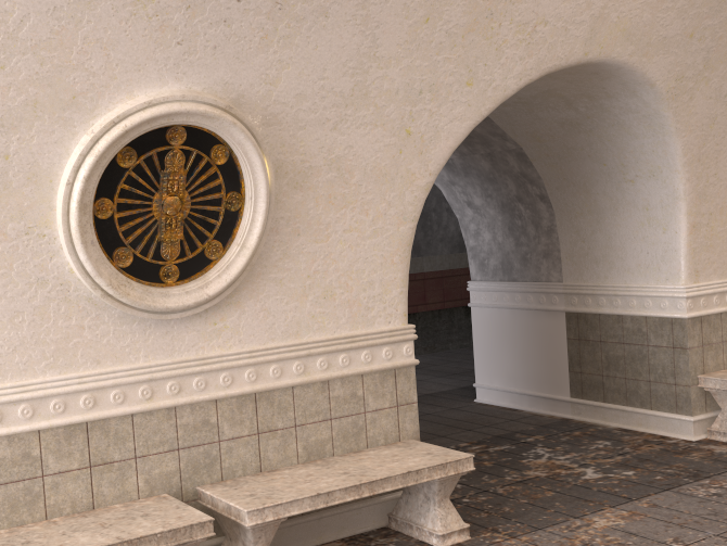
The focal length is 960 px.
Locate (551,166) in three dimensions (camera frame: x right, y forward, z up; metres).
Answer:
(1.62, 8.40, 0.92)

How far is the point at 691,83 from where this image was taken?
7.03 m

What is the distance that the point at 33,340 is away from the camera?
4.81 meters

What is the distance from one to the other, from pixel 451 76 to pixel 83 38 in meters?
2.28

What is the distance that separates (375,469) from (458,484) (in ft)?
5.19

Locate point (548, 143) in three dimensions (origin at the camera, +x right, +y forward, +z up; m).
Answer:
(1.56, 8.21, 1.09)

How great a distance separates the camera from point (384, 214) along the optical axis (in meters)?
5.93

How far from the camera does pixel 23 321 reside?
4.78 m

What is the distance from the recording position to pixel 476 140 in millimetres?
8727

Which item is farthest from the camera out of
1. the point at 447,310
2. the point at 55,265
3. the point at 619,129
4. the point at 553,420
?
the point at 447,310

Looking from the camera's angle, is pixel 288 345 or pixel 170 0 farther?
pixel 288 345

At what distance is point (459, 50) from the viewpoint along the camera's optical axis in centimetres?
569

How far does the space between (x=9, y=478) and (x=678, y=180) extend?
5.30 meters

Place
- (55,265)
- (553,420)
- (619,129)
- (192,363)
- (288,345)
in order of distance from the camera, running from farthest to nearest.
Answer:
1. (553,420)
2. (619,129)
3. (288,345)
4. (192,363)
5. (55,265)

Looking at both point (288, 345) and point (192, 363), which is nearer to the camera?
point (192, 363)

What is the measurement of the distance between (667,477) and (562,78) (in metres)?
2.89

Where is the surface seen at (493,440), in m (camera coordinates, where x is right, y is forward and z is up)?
(1.09, 8.17, -1.40)

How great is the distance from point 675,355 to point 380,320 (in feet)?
9.83

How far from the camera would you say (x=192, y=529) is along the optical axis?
4678 millimetres

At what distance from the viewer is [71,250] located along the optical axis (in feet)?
15.7

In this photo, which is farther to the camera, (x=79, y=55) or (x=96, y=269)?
(x=96, y=269)

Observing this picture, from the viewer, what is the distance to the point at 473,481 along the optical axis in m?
6.95

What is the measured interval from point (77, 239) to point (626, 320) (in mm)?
5039
